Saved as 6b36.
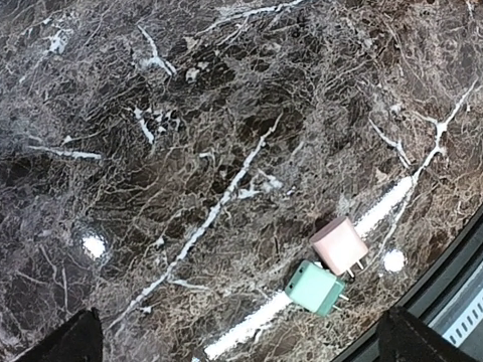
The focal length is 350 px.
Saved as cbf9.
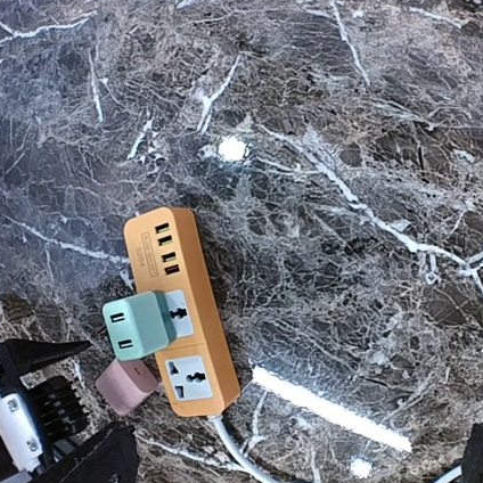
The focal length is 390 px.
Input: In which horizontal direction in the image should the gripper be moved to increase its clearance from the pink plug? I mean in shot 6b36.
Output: left
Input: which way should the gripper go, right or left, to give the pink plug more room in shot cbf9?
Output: right
